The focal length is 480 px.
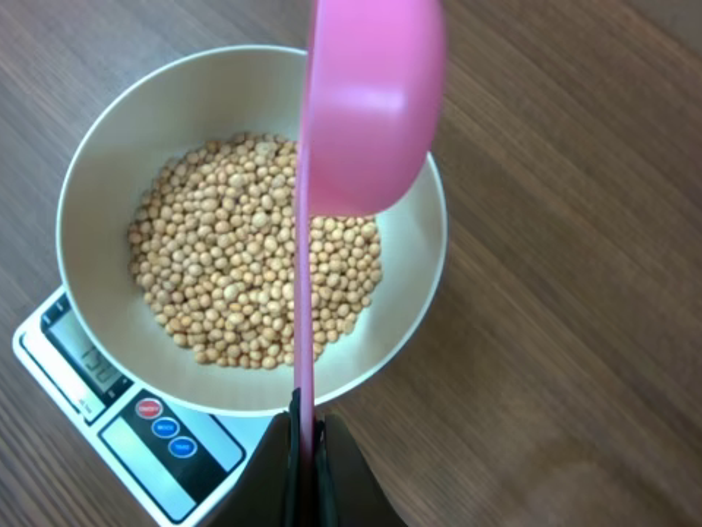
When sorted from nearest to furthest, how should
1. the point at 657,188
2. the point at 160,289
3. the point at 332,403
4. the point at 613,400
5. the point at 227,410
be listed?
the point at 227,410 → the point at 160,289 → the point at 332,403 → the point at 613,400 → the point at 657,188

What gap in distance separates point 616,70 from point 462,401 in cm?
26.9

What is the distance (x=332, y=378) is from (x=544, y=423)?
0.530 ft

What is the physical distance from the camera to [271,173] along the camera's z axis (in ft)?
0.831

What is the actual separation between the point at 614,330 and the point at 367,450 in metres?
0.175

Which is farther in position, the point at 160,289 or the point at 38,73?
the point at 38,73

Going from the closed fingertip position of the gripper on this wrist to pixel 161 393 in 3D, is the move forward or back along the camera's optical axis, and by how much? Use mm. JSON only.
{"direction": "forward", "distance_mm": 85}

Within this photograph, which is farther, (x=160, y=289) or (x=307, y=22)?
(x=307, y=22)

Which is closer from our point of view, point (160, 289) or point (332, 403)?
point (160, 289)

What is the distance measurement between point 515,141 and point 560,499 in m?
0.230

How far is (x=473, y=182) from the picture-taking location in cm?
33.0

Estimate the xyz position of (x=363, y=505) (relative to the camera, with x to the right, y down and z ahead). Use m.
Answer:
(0.001, 0.031, 0.061)

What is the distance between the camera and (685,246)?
0.336 metres

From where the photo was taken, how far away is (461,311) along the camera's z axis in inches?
12.11

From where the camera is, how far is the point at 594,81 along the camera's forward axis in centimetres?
36.1

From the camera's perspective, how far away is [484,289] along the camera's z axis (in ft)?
1.027

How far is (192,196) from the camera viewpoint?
9.54 inches

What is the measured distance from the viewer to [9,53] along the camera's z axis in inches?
12.41

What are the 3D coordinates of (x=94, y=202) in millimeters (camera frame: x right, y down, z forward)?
(-119, -28, 210)

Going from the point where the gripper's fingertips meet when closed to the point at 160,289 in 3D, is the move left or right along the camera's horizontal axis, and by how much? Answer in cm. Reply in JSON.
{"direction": "left", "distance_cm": 8.9}

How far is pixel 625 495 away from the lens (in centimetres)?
29.3

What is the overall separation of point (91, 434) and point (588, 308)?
31.1cm

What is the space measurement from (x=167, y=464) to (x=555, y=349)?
0.792 feet

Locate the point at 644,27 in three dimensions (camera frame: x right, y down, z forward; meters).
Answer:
(0.222, -0.180, 0.377)

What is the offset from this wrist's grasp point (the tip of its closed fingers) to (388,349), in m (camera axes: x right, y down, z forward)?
(0.024, 0.001, 0.104)

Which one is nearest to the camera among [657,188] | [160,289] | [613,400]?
[160,289]

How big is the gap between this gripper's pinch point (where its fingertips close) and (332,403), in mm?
196
